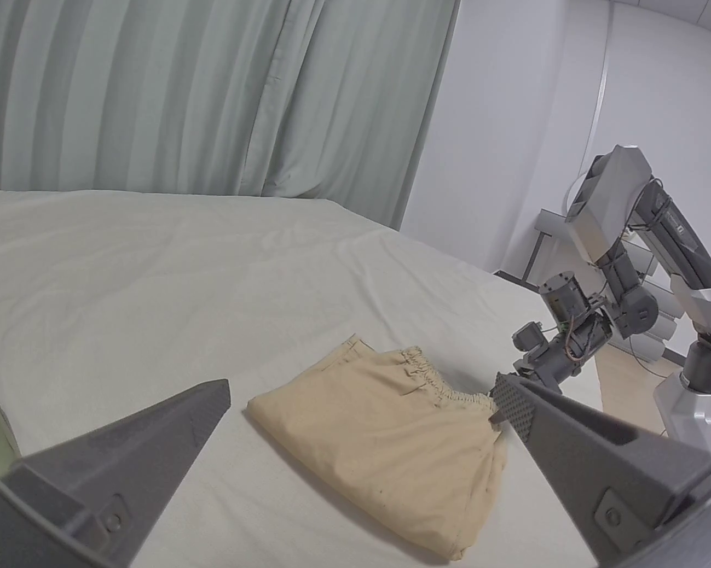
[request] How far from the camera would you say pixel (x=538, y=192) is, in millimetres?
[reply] 2077mm
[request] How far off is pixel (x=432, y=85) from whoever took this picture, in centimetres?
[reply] 177.0cm
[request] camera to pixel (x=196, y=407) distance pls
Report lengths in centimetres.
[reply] 7.9cm
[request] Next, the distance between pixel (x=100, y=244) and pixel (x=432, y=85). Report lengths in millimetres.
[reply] 2218mm
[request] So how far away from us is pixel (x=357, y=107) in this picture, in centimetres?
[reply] 144.0cm
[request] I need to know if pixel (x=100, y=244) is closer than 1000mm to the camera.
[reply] yep
